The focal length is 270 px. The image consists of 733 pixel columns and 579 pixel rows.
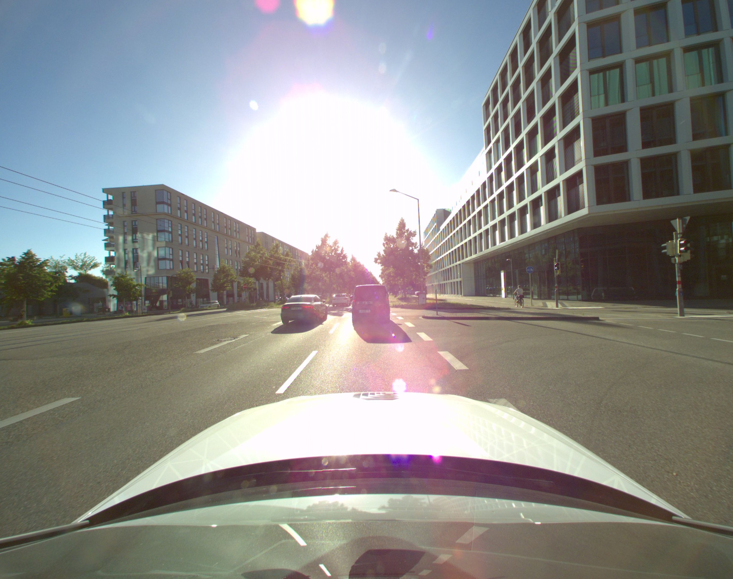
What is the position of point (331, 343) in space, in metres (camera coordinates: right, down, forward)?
(-1.18, 1.60, 8.04)

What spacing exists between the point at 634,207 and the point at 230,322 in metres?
27.4

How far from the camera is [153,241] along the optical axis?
55.4 metres

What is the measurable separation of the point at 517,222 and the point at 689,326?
23.6 m

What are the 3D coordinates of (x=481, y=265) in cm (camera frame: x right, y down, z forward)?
(2153, -441, 5368)

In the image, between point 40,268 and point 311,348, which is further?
point 40,268

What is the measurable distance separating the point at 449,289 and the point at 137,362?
6577 centimetres

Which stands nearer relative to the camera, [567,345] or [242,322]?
[567,345]

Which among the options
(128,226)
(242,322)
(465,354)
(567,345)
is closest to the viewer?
(465,354)

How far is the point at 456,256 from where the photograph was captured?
5951cm

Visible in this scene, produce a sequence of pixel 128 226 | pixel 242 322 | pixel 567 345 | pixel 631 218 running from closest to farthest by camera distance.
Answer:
pixel 567 345 < pixel 242 322 < pixel 631 218 < pixel 128 226

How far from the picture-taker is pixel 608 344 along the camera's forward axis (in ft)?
22.7

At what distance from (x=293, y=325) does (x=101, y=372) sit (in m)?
7.42

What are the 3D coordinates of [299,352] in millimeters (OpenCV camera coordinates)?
(-1801, 1602, 6853)

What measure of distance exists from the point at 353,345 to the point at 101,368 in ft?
18.3

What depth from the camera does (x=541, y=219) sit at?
26.0 m

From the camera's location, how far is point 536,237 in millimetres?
30970

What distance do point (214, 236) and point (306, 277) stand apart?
101ft

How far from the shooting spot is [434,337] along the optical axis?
845cm

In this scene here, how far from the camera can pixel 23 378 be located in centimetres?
548

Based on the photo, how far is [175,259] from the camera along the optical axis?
190 feet

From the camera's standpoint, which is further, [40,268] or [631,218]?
[40,268]

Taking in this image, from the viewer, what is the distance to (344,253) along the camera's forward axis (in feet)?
134
